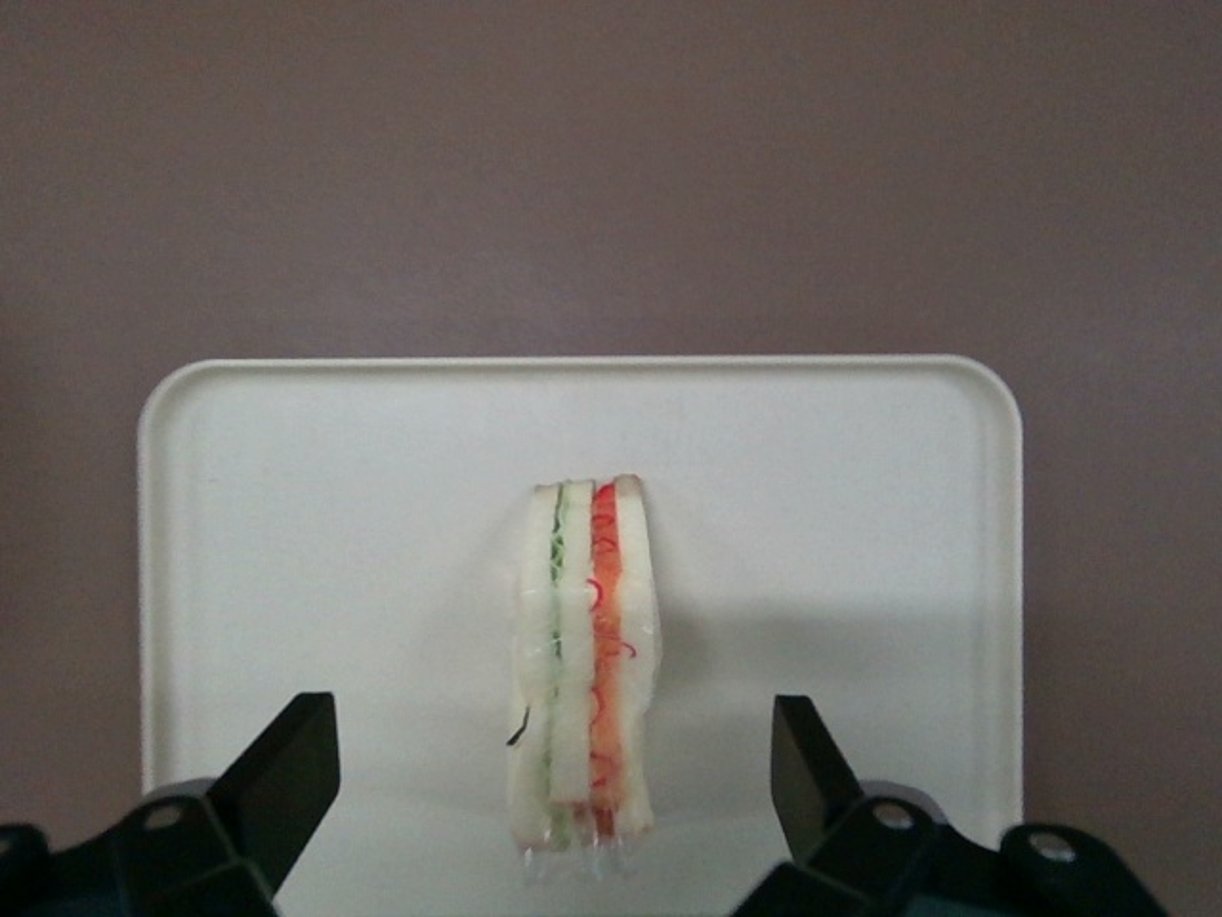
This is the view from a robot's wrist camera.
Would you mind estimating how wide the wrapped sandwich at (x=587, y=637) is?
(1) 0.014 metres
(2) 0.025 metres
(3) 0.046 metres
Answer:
3
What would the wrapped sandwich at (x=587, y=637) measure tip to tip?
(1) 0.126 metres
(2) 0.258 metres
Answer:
1
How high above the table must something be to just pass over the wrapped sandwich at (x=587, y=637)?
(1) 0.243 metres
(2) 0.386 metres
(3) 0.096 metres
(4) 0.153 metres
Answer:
3
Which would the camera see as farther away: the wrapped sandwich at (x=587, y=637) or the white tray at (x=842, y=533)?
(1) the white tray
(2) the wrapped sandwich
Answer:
1
